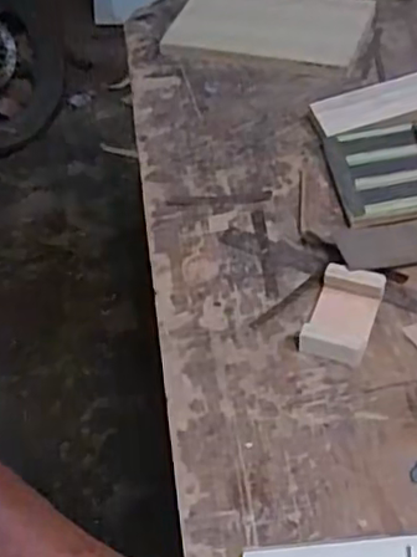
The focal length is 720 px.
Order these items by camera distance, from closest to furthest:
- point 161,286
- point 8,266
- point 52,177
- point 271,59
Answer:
1. point 161,286
2. point 271,59
3. point 8,266
4. point 52,177

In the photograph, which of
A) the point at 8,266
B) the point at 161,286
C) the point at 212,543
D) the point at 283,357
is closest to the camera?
the point at 212,543

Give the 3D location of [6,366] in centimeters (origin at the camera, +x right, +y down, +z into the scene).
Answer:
(-43.0, 18.7, 154.0)

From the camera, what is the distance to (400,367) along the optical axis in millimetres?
572

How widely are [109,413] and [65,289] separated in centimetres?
40.7

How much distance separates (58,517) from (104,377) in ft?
3.73

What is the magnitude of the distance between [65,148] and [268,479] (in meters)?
1.59

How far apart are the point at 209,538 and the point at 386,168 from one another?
1.274 feet

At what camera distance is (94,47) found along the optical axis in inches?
79.48

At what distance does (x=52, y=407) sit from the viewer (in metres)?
1.46

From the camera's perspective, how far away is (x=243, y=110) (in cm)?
79.7

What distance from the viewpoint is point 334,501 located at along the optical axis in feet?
1.65

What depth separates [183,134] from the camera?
782mm

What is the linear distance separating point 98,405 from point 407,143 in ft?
3.05

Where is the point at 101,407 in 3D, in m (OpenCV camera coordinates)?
(-0.215, 0.258, 1.442)

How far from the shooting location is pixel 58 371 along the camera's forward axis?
1508 millimetres

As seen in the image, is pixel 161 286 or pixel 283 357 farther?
pixel 161 286

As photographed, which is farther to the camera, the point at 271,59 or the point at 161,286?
the point at 271,59

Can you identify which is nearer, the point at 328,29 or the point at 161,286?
the point at 161,286

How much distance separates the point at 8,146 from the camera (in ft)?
6.40

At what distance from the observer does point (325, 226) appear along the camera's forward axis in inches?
26.59

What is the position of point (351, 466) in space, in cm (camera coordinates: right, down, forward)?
(10.5, 13.8, 51.9)

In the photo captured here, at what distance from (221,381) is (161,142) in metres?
0.31
